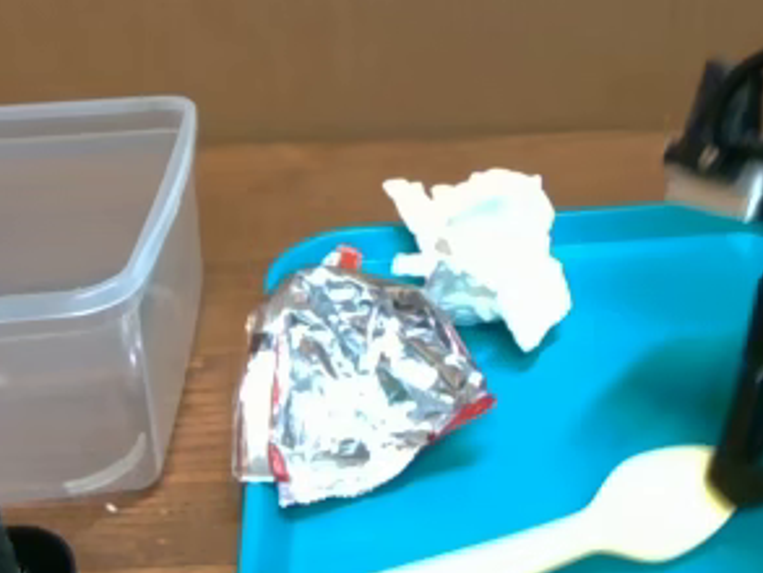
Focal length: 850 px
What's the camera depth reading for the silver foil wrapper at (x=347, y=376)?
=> 32.2 cm.
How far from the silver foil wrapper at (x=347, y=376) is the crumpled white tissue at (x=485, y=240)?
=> 10.5 cm.
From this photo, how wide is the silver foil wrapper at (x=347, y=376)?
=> 9.5 cm.
